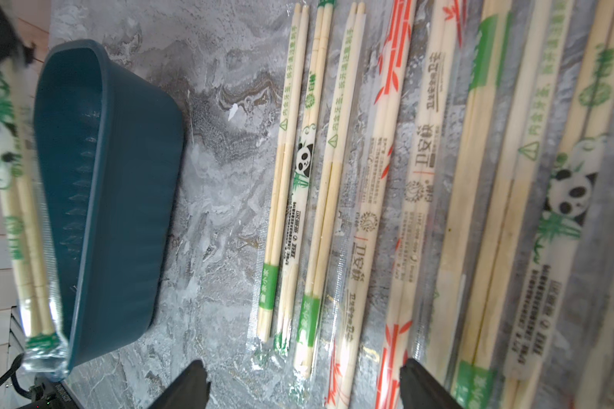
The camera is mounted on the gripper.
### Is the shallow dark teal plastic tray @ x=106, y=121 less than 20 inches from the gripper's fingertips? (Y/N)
Y

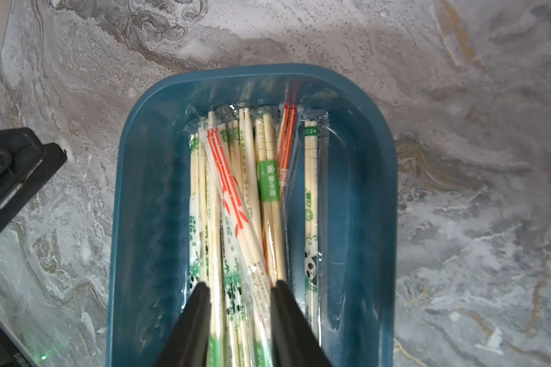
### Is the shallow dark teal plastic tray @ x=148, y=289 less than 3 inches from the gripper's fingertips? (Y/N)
N

